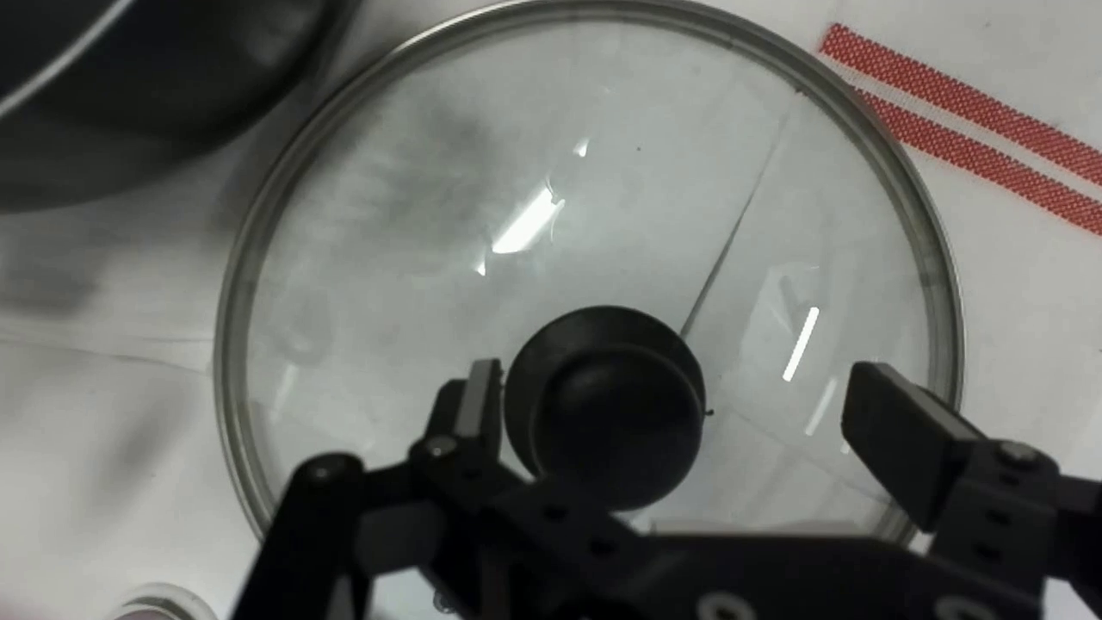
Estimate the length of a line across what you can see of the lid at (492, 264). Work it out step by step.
Physical size ~ 24.4 cm
Opposite edges: (232, 261), (952, 272)
Apparent size = sqrt((952 - 232)**2 + (272 - 261)**2) = 720 px
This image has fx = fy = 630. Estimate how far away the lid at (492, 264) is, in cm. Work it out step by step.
Depth = focal length * physical size / apparent size = 630 * 24.4 / 720 = 21.4 cm
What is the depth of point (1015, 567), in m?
0.082
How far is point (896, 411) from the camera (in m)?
0.138
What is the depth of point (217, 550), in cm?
24.1
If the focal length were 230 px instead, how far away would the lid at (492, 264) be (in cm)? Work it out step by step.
Depth = focal length * physical size / apparent size = 230 * 24.4 / 720 = 7.8 cm
